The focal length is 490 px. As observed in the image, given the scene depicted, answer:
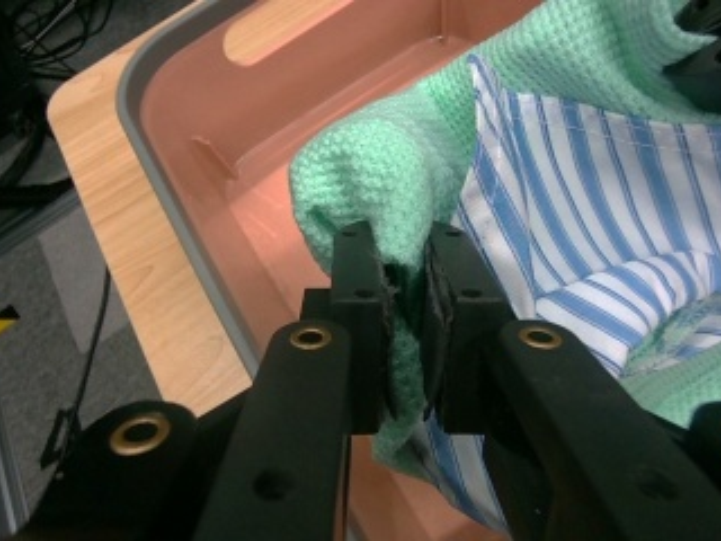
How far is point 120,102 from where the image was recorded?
0.208 metres

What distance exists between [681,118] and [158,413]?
0.141 m

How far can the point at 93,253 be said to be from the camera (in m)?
1.091

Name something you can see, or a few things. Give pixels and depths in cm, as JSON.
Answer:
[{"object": "blue-and-white striped cloth", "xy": [652, 226], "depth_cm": 13.0}, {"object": "green waffle-knit cloth", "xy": [381, 179], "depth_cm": 8.6}]

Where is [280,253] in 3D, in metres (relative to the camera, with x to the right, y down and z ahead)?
(-0.043, -0.009, 0.263)

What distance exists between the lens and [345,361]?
0.218ft

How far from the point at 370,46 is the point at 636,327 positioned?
0.230 m

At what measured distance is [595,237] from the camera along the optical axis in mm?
132

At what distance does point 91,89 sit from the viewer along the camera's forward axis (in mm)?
349

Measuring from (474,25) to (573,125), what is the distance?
17.9cm

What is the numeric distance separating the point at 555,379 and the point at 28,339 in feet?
4.043

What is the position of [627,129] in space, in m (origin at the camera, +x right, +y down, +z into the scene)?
(0.070, -0.037, 0.128)

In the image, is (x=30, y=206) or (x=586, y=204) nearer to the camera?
(x=586, y=204)

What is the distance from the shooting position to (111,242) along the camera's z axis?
0.292 meters

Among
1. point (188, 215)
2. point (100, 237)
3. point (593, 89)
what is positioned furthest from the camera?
point (100, 237)

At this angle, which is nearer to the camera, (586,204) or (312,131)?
(586,204)

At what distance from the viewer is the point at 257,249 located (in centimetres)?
26.6

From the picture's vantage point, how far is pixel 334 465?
5.2 centimetres
